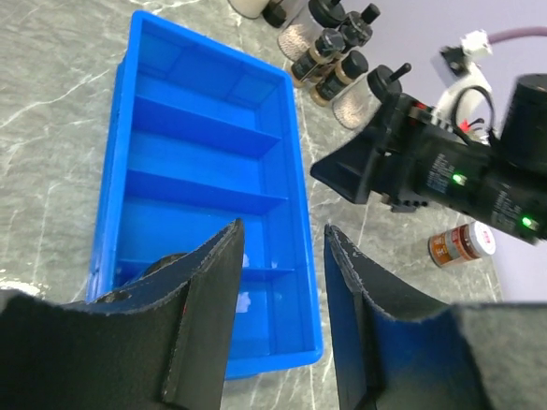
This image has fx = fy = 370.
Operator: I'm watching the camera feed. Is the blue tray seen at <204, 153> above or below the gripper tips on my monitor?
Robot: above
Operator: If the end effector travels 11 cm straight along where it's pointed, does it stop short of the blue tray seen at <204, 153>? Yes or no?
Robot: yes
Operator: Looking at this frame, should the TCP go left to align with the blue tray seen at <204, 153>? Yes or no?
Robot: yes
